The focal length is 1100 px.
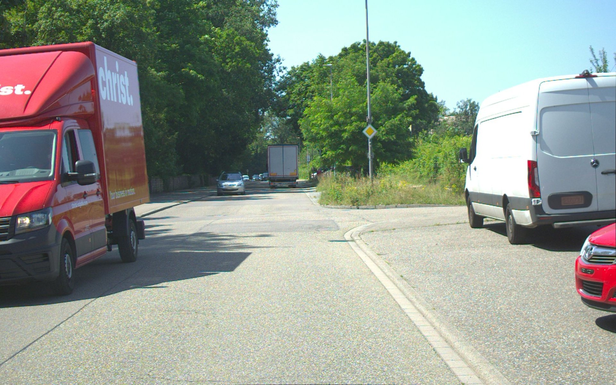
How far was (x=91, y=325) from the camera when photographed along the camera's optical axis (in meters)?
10.6

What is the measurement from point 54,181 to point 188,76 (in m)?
61.6

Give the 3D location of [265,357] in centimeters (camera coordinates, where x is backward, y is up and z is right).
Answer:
(-877, -134, -32)

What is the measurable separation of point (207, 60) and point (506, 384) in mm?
69293

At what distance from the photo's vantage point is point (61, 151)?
1506 cm

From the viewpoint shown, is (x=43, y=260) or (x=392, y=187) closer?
(x=43, y=260)

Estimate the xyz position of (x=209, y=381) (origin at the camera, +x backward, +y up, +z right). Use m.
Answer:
(-7.75, -1.35, -0.68)

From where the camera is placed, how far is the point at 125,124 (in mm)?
16968

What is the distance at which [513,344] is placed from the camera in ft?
29.5

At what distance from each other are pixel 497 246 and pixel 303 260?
128 inches

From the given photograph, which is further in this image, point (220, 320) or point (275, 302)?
point (275, 302)

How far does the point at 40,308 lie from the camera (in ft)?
40.1

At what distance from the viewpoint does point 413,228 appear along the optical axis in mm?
23906

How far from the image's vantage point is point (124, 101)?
1702 centimetres

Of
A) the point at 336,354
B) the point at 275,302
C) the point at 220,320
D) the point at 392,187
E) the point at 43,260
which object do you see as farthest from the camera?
the point at 392,187

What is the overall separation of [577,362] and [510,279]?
5.46m

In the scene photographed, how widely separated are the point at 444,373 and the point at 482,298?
399 cm

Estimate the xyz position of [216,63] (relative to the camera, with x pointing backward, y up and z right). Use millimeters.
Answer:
(-76066, 8640, -6219)

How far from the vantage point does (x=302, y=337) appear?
972 centimetres

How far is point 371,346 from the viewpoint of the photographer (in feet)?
30.2

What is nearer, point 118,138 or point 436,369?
point 436,369

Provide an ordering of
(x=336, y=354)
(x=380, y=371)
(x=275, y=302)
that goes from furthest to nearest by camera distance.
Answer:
(x=275, y=302)
(x=336, y=354)
(x=380, y=371)

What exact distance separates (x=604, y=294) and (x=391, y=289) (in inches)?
169
